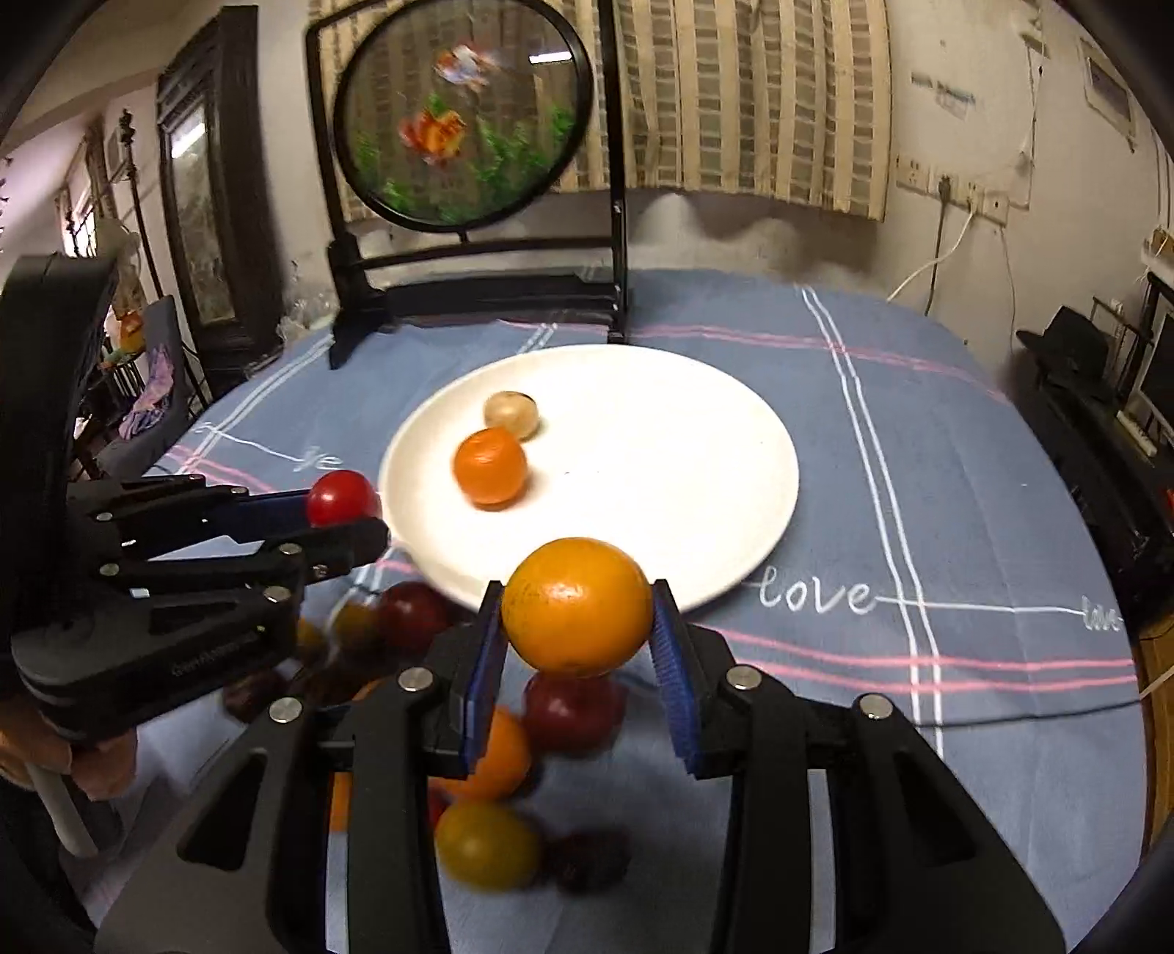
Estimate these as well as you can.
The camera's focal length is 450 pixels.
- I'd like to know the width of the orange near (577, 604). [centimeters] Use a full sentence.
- A grasp on the orange near (577, 604) requires a jaw opening of about 4 cm.
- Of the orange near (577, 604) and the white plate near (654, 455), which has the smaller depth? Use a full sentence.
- Depth-wise, of the orange near (577, 604) and the white plate near (654, 455), the nearer is the orange.
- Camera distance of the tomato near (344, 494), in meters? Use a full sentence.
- In this image, the depth of the tomato near (344, 494) is roughly 0.15 m.
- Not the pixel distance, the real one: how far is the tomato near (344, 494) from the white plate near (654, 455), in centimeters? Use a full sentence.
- The Euclidean distance from the tomato near (344, 494) to the white plate near (654, 455) measures 20 cm.
